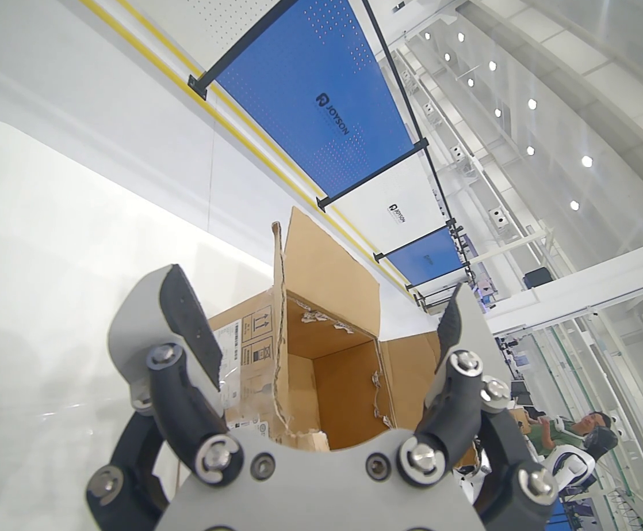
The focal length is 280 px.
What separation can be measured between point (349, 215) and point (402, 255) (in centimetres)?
131.5

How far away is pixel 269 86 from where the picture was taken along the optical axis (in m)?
1.864

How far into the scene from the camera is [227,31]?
5.150ft

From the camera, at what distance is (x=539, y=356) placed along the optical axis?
705.7 centimetres

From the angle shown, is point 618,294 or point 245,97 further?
point 618,294

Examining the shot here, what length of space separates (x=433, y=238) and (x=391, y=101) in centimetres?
210.2

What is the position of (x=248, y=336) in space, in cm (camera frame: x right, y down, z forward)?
(-8.1, 8.0, 30.5)

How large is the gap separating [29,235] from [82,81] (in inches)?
52.41

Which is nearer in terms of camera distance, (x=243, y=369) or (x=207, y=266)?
(x=243, y=369)

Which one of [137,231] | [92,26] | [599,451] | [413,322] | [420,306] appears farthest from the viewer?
[420,306]

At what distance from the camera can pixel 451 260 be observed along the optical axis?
426.7cm

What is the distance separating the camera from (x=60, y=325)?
0.266m

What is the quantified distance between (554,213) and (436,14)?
733.8cm

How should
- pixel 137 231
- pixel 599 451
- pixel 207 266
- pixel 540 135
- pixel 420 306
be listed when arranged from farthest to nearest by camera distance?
1. pixel 540 135
2. pixel 420 306
3. pixel 599 451
4. pixel 207 266
5. pixel 137 231

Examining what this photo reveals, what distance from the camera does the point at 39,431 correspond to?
0.719 feet

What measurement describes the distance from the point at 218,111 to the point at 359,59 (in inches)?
40.13

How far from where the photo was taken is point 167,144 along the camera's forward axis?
55.15 inches

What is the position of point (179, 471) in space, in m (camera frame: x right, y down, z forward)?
(-0.161, 0.231, 0.291)

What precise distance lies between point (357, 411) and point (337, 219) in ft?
8.955

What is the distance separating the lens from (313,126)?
214.9 centimetres

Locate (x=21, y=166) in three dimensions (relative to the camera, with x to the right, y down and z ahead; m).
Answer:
(-0.342, -0.113, 0.291)

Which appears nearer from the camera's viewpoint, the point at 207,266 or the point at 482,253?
the point at 207,266

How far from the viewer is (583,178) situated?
6.370 m
